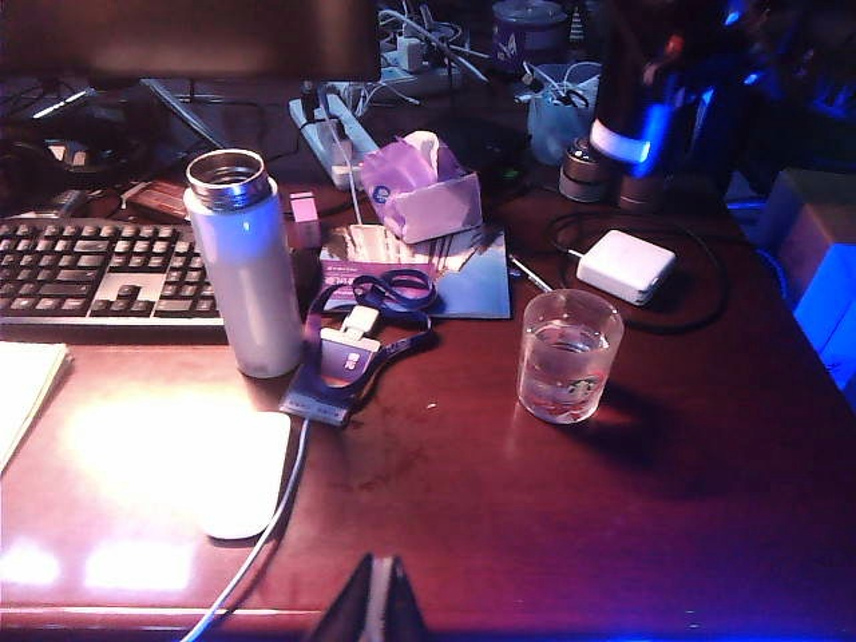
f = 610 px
(1) Q: how far are the fingertips from the white mouse (inches)? Return JSON.
Solution: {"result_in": 17.1}
